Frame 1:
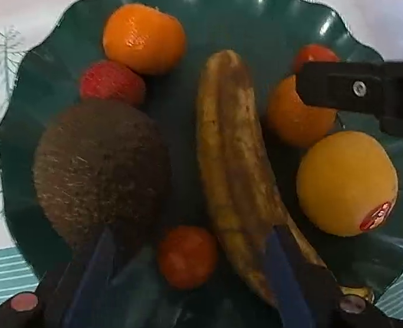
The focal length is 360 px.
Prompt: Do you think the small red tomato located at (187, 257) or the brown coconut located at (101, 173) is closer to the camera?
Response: brown coconut

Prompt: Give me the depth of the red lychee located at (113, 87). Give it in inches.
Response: 6.9

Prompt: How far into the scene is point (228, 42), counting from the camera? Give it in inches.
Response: 8.7

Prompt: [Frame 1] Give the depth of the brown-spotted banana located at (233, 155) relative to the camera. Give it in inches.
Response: 6.5

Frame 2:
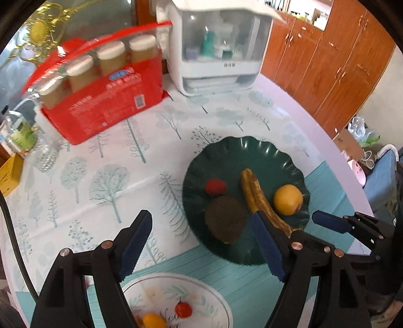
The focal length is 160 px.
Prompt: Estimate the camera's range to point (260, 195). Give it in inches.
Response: 9.6

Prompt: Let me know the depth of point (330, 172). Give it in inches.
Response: 12.8

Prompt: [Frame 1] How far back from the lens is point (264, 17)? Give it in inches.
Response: 8.9

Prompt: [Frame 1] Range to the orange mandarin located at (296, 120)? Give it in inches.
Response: 7.1

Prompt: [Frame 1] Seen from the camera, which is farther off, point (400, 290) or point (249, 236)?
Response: point (400, 290)

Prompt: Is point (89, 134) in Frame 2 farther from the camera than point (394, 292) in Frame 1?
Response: Yes.

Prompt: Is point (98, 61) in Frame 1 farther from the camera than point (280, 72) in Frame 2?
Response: No.

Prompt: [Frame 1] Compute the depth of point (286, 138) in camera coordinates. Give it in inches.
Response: 7.4

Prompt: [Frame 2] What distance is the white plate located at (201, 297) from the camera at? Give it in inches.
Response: 7.5

